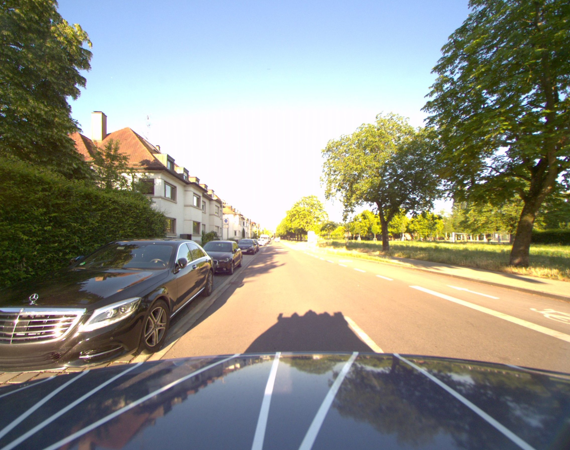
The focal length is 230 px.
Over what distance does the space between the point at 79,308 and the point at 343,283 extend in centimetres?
715

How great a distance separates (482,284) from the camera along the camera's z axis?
22.9 ft

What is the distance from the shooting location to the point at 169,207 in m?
19.9

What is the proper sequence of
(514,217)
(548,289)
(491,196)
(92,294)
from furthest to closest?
(514,217) > (491,196) > (548,289) > (92,294)

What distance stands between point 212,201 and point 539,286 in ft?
103

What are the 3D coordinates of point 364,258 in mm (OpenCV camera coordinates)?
(5027, 2183, 14692)

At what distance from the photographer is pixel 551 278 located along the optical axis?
733cm

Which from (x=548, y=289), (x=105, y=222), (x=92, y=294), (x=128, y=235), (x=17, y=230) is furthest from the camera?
(x=128, y=235)

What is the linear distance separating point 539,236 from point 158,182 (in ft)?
169

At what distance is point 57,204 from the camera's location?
5933 mm

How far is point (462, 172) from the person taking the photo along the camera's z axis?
9.92m

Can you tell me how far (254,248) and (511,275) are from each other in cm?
1687

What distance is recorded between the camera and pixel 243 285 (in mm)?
8184

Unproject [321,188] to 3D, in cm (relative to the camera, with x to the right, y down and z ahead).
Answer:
(306, -305, 1983)

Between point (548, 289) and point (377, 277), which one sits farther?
point (377, 277)

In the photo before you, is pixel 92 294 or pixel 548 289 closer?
pixel 92 294

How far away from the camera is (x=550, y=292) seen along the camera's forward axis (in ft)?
19.6

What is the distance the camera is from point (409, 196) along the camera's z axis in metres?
16.9

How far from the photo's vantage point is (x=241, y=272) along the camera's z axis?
11.0 m

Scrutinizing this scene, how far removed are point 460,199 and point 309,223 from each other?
4749 cm

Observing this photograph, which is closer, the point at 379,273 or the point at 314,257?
the point at 379,273

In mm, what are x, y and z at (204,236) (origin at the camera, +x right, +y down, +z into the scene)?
(-9850, 1447, 27677)

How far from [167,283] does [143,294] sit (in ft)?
2.06
